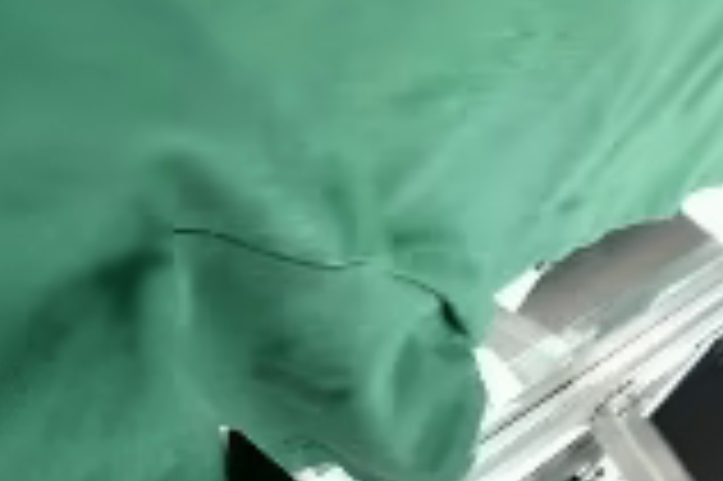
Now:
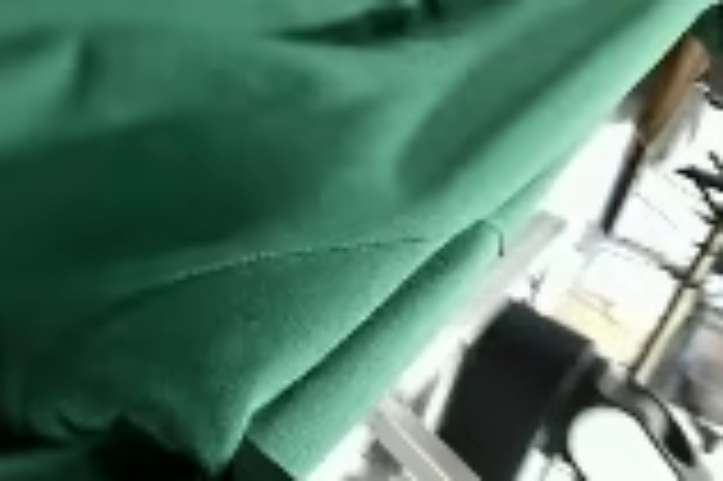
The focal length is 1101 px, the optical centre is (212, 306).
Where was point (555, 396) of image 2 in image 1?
out of view
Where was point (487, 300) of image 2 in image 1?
out of view
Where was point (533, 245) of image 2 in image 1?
out of view
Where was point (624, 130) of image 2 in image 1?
out of view
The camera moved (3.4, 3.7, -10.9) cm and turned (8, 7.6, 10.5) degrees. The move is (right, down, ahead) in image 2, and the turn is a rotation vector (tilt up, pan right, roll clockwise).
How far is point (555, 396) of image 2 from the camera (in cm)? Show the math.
In image 1: out of view, so can't triangulate
Estimated depth ≈ 74.5 cm
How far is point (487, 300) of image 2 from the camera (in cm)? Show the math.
In image 1: out of view, so can't triangulate
Estimated depth ≈ 77.0 cm
